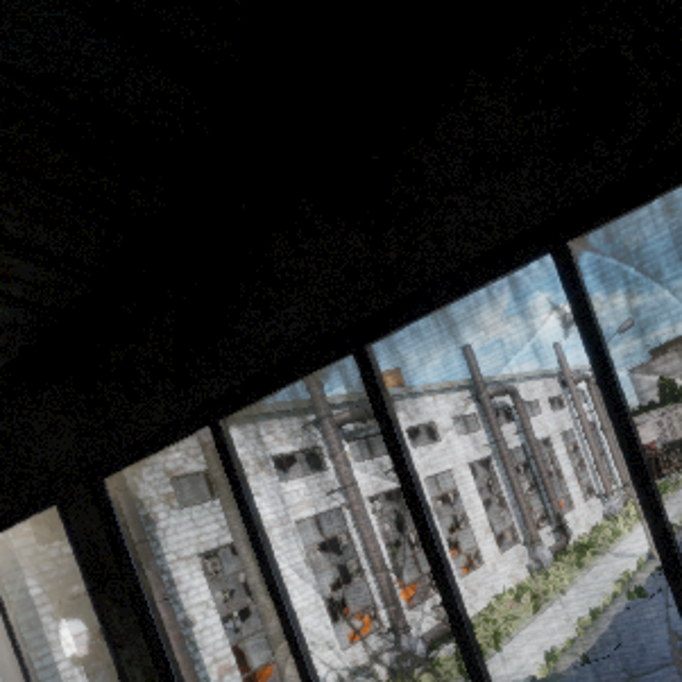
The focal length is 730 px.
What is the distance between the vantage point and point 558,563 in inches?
1452

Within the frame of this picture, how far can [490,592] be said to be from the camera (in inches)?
1326

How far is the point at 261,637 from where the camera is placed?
39.7m

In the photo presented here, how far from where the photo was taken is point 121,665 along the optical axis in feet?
10.3

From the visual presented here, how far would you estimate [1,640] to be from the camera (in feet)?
54.8

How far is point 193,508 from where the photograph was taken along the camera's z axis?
77.0ft

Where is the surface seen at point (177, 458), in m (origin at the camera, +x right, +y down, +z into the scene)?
(-5.00, 3.92, 23.93)

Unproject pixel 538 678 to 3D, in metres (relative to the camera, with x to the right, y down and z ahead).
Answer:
(5.74, 9.86, 19.23)

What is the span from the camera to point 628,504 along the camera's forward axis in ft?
162

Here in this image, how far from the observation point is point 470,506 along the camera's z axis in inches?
1395

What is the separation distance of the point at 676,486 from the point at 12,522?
5417 cm

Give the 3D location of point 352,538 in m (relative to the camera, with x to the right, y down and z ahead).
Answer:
(0.52, 7.94, 28.37)

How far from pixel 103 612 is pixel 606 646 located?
2045 centimetres

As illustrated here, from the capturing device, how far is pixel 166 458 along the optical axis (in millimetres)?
23619
